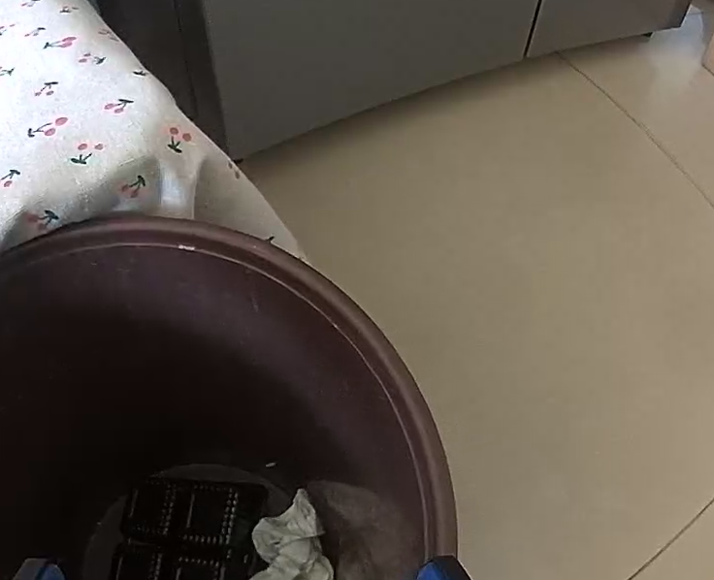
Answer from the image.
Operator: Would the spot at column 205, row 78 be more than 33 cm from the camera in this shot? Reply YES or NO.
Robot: YES
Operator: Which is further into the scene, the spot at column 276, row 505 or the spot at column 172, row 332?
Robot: the spot at column 276, row 505
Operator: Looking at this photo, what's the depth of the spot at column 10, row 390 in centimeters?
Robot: 25.3 cm
